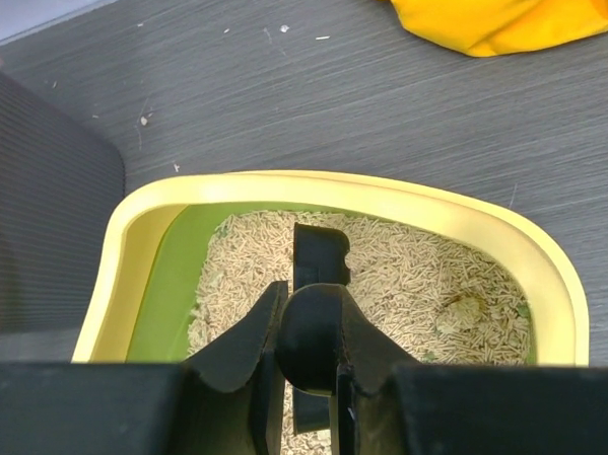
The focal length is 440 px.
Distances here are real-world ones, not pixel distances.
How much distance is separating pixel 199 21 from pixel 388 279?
1.070ft

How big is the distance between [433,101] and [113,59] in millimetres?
337

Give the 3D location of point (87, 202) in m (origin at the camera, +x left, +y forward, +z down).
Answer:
(0.185, 0.380, -0.021)

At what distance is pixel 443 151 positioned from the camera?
345 millimetres

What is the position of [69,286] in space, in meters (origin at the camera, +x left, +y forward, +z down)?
(0.195, 0.367, 0.049)

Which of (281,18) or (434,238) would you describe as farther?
(281,18)

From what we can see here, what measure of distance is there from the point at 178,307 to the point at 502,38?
325 mm

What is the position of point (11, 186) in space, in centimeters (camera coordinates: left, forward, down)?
(20.1, 30.6, -2.8)

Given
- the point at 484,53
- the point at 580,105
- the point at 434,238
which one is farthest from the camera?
the point at 484,53

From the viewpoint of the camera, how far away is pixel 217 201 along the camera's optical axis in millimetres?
225

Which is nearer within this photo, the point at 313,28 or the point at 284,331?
the point at 284,331

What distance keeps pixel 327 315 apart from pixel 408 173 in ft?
0.850

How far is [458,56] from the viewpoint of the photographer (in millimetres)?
357

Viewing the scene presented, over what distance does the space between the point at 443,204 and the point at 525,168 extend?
0.556 ft

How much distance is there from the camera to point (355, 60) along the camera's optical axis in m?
0.385

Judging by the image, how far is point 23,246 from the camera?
1.042 ft

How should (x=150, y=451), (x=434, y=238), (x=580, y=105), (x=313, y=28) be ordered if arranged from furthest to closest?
(x=313, y=28)
(x=580, y=105)
(x=434, y=238)
(x=150, y=451)

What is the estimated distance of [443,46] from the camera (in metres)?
0.354

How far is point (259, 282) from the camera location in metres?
0.334

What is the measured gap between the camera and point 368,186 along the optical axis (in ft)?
0.670

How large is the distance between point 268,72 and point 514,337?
30.3 cm

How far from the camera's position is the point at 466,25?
328 millimetres

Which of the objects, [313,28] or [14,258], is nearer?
[14,258]
